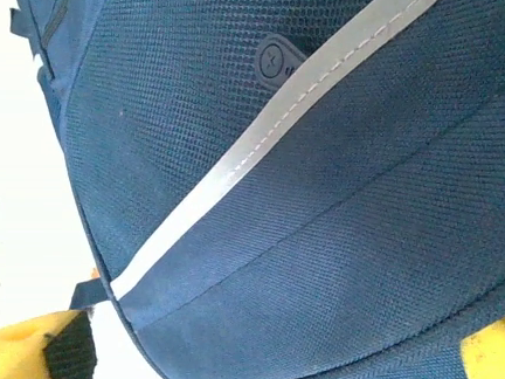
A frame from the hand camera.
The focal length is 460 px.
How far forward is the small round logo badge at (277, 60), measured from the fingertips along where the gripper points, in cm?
5.4
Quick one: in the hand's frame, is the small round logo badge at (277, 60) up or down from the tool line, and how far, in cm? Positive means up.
4.3
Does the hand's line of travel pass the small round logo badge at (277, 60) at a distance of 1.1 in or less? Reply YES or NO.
NO.
